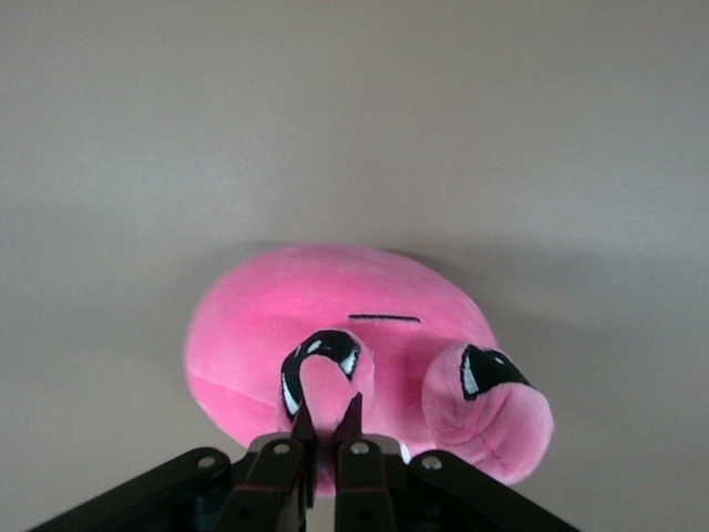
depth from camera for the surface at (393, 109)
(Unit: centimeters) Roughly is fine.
31 cm
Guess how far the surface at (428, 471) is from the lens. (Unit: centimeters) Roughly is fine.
11 cm
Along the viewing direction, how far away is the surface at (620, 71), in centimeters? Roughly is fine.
31 cm
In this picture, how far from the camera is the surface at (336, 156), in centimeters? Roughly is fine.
32 cm
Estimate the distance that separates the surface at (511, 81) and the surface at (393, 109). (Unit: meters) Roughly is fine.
0.09 m
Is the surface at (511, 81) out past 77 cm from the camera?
no
